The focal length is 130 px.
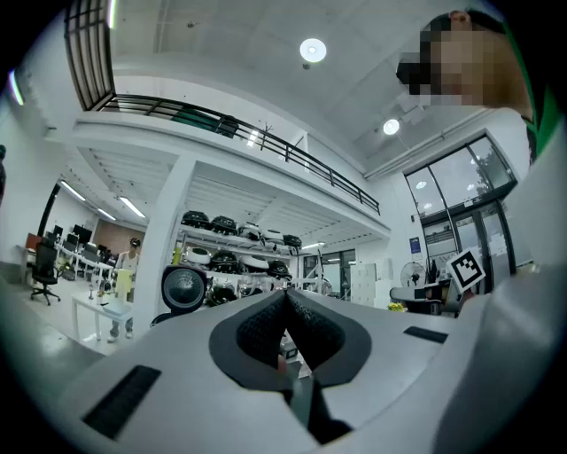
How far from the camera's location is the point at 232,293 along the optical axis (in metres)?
1.464

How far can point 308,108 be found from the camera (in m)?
3.345

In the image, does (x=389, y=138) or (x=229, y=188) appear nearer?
(x=229, y=188)

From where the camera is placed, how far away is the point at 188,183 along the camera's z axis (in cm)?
134.7

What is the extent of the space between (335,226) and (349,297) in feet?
9.622

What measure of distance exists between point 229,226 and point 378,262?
4.490 metres

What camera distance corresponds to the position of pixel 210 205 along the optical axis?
9.839 feet

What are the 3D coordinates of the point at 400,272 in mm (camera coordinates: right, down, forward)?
(3462, 1428, 3160)

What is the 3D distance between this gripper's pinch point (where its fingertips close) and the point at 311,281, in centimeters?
197.1

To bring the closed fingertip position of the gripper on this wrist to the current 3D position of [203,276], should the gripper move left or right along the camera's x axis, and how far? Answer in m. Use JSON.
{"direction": "left", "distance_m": 0.495}

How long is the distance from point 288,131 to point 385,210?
13.987 ft

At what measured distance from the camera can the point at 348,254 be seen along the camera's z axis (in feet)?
17.408

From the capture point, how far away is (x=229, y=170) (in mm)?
1568

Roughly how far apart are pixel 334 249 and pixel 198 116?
6.255 metres

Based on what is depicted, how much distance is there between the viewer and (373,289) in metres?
3.460

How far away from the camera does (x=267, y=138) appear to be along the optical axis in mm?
2458

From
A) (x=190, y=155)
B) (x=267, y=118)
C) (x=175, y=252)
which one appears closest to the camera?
(x=175, y=252)

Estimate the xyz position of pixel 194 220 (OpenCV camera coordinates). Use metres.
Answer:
(-0.958, -0.051, 1.271)

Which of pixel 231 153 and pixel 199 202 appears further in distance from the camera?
pixel 199 202

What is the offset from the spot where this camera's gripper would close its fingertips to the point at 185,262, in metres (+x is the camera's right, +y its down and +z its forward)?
(-1.035, 0.340, 1.073)

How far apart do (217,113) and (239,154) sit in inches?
50.80

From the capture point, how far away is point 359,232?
4.311m

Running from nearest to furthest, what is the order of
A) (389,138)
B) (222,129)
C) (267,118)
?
(222,129) → (267,118) → (389,138)

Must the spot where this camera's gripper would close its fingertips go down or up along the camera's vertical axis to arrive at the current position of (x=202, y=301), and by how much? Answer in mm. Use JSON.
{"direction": "down", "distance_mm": 415}

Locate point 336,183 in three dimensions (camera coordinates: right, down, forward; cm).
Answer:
(130.5, -106.1, 317.4)

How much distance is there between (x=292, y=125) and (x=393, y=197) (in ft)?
13.695

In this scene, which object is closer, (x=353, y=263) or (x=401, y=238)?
(x=401, y=238)
